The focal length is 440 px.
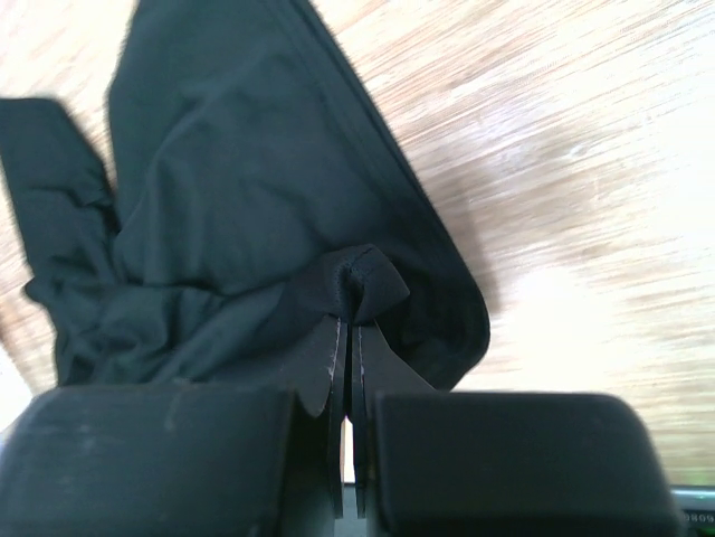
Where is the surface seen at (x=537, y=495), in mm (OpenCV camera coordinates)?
(12, 16, 30)

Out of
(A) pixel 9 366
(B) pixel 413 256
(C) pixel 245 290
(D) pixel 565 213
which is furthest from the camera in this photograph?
(A) pixel 9 366

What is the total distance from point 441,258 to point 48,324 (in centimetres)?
44.6

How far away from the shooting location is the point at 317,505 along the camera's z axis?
63 mm

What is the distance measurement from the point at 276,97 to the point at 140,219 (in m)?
0.145

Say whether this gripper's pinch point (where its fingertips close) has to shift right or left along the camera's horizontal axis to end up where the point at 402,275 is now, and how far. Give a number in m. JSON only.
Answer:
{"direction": "right", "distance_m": 0.027}

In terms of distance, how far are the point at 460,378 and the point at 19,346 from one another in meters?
0.533

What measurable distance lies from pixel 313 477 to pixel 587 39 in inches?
7.71

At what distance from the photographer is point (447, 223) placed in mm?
228

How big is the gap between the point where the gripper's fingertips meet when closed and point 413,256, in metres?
0.100

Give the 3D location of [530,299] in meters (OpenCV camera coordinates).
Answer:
(0.086, 0.016, 0.221)

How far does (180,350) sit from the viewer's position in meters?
0.320

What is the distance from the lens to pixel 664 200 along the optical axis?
18.2 centimetres

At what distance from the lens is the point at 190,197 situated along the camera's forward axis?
0.980 feet

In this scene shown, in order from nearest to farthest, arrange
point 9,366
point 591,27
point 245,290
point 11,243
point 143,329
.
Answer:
point 591,27, point 245,290, point 143,329, point 11,243, point 9,366

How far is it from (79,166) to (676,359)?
0.412m

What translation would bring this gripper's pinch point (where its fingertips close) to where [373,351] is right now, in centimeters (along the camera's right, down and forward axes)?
(0.6, 0.2, -4.7)

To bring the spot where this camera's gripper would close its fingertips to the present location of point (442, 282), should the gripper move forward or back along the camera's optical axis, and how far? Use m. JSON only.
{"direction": "forward", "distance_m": 0.087}

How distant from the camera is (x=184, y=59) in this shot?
27.0 centimetres

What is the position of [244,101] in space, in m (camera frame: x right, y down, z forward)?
(-0.069, -0.100, 0.261)

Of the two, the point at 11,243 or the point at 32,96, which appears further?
the point at 11,243

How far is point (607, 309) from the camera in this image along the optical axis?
205 mm

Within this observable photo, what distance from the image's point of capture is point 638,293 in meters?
0.197

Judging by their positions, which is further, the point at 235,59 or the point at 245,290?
the point at 245,290

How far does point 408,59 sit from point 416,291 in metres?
0.118

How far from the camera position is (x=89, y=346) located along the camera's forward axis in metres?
0.367

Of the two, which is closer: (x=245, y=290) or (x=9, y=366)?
(x=245, y=290)
